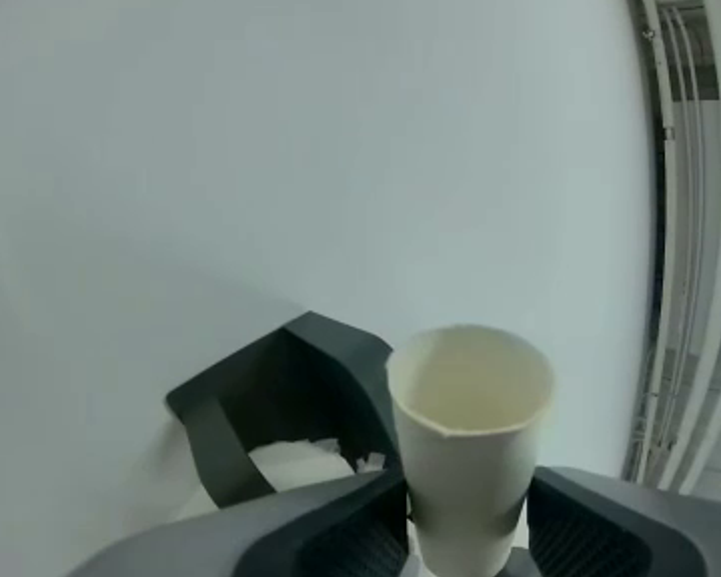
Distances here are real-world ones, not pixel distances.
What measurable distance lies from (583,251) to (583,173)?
155mm

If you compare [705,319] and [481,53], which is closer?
[481,53]

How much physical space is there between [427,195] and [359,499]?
24.8 cm

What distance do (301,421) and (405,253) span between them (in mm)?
154

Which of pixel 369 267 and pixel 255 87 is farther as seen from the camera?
pixel 369 267

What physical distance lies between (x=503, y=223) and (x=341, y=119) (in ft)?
0.710

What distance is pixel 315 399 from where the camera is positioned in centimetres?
20.4

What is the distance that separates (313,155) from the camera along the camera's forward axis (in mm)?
213

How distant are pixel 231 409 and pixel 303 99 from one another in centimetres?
20.3

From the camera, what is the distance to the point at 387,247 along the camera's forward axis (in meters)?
0.249

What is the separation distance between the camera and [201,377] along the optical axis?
0.179 meters

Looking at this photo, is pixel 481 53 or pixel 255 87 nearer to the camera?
pixel 255 87

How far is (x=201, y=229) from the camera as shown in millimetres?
184

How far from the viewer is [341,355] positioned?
5.59 inches

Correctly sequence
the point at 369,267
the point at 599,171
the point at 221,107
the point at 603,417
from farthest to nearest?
the point at 603,417
the point at 599,171
the point at 369,267
the point at 221,107

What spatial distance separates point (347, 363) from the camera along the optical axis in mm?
136

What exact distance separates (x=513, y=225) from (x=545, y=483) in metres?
0.340

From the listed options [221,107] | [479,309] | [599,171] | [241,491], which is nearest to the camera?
[241,491]

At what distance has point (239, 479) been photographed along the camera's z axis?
11.4cm

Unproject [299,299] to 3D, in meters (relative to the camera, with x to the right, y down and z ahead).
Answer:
(-0.042, 0.007, 0.217)

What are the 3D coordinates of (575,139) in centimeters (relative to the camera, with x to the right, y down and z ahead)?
(35.8, -28.7, 42.6)

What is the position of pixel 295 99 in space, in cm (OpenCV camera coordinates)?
(-5.0, -12.8, 20.3)

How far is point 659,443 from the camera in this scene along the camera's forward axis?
1.213 metres
